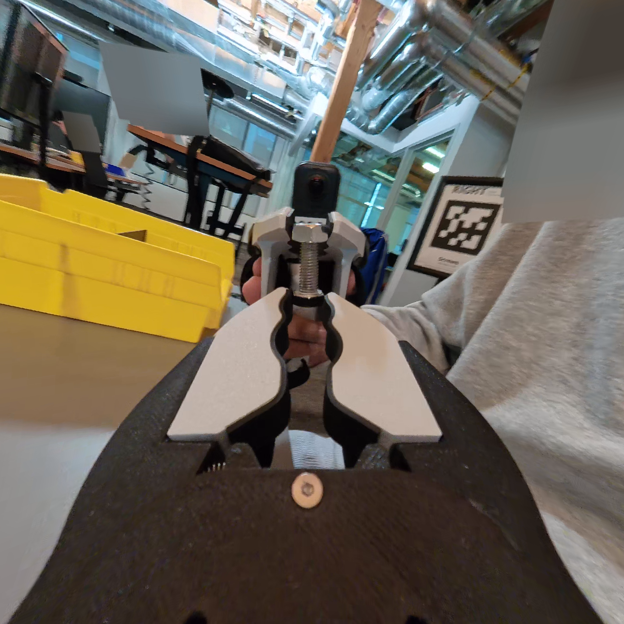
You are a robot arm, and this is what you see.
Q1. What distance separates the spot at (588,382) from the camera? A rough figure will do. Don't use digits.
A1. eighteen centimetres

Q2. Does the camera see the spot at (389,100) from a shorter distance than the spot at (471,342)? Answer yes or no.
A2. no

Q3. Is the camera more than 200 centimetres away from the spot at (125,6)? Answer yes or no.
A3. yes

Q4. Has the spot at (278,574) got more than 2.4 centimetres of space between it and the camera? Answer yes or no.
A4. yes

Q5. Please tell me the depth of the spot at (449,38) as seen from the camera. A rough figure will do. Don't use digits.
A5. one hundred eighty-seven centimetres

